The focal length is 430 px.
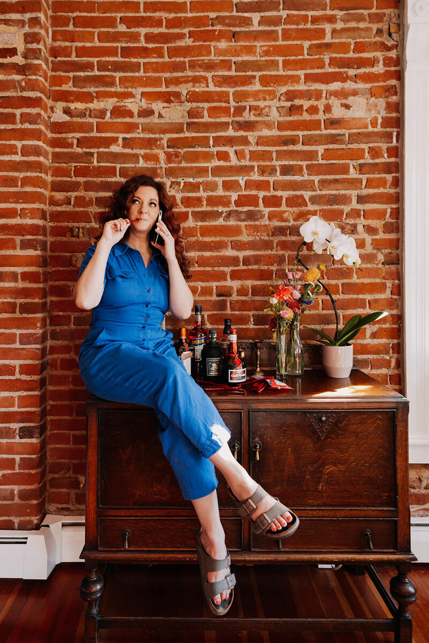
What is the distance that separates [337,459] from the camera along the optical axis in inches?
66.9

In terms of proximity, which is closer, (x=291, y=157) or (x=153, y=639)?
(x=153, y=639)

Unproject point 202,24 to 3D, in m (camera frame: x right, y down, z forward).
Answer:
(-0.06, -1.53, 2.23)

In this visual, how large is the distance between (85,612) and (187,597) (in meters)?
0.44

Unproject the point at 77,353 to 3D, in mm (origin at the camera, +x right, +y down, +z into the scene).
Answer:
(-718, 166, 2264)

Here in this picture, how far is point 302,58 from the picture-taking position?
224cm

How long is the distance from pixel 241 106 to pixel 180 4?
0.61 m

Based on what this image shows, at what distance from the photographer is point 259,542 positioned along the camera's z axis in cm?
170

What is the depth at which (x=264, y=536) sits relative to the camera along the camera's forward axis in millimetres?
1680

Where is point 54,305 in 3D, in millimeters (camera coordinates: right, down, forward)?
(-839, -81, 2262)

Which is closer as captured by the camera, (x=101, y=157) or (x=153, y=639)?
(x=153, y=639)

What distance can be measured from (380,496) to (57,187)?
210cm

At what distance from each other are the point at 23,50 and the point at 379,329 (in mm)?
2273

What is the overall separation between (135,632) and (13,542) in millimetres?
748

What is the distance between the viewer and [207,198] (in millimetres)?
2262

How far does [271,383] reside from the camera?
5.97ft

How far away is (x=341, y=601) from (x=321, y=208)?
1.86 meters

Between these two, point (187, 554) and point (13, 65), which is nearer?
point (187, 554)

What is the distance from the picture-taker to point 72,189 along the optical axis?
7.41 feet

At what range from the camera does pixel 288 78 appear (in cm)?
224

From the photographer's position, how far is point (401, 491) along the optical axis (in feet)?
5.52
